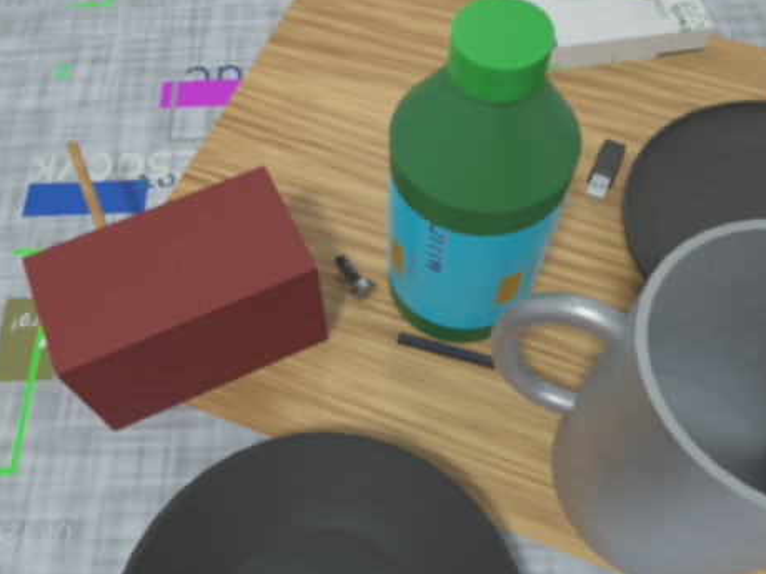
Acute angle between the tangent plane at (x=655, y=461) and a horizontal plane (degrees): 90
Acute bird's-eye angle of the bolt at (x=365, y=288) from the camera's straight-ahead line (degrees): 33
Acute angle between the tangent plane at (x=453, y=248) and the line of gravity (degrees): 0
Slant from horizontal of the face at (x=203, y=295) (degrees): 0
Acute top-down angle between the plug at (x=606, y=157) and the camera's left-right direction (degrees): 66
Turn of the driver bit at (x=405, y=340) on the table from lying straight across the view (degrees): 16
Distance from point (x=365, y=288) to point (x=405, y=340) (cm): 2.9
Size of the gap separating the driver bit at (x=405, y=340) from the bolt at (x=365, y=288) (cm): 2.3
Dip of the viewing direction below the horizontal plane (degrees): 60
